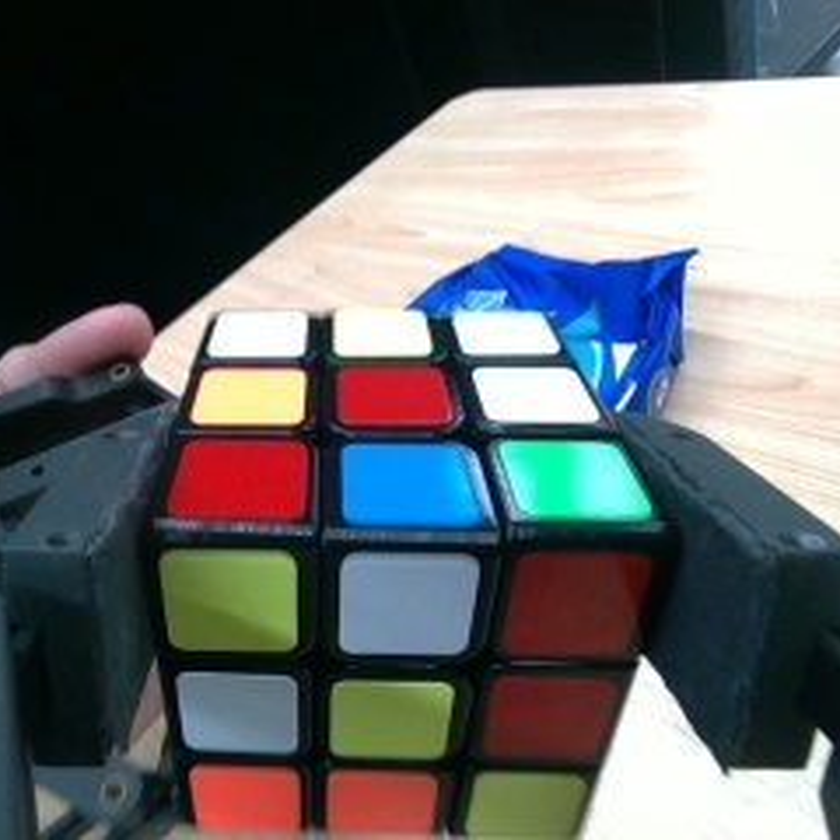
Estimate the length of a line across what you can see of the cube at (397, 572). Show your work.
Physical size ~ 5.4 cm
Edge pixels: (145, 572), (663, 572)
Size in pixels = 663 - 145 = 518 px
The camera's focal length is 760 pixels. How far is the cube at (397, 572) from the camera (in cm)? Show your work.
Depth = focal length * physical size / size in pixels = 760 * 5.4 / 518 = 7.9 cm
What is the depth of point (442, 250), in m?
0.467
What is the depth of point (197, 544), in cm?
7.6
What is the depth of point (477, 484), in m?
0.081
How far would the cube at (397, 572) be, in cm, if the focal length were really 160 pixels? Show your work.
Depth = focal length * physical size / size in pixels = 160 * 5.4 / 518 = 1.7 cm
